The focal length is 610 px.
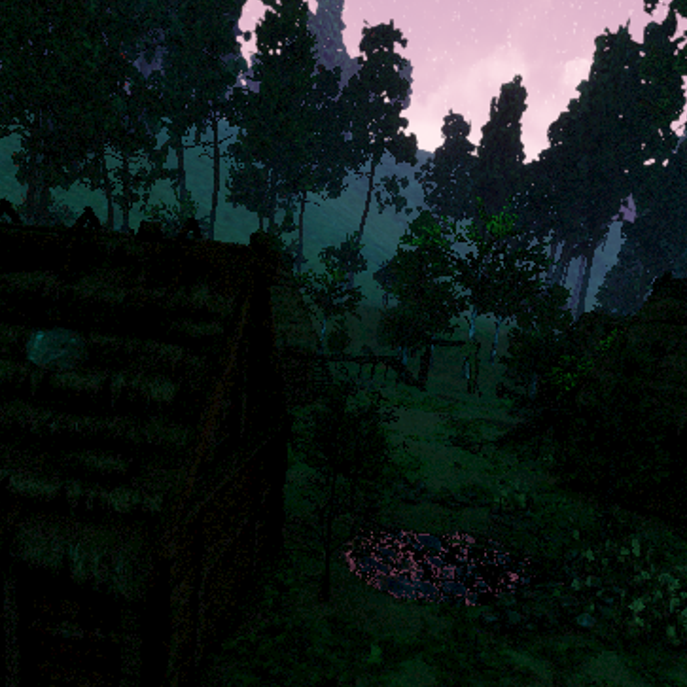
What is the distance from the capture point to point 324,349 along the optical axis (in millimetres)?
56603

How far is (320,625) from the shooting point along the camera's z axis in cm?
1271

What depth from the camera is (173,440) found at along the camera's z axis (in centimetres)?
883

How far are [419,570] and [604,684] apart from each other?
700cm

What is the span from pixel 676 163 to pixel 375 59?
38.7 metres

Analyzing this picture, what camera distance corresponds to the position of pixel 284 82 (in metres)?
72.1

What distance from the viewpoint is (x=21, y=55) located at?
4989 cm

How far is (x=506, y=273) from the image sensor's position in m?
63.2

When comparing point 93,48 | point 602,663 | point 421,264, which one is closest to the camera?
point 602,663

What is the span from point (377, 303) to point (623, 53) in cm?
4029

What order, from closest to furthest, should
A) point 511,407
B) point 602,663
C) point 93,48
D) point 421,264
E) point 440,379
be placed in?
point 602,663
point 511,407
point 440,379
point 93,48
point 421,264

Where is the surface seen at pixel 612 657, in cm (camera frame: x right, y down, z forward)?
(595, 697, 1253)

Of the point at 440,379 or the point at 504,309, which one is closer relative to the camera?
the point at 440,379

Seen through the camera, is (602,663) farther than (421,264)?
No

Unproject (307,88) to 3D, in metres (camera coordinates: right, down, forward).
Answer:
(-3.80, -25.96, 68.33)

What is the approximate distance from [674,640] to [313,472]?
43.3 feet

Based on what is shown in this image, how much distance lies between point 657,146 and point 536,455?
63.8 m

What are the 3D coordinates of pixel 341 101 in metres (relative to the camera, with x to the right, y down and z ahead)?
(-0.25, -26.77, 74.19)

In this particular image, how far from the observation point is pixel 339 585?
14991 millimetres

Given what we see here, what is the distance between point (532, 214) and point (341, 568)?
214 ft

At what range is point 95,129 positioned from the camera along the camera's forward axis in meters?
51.1

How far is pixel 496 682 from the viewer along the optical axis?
35.5ft

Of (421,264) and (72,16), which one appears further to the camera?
(421,264)
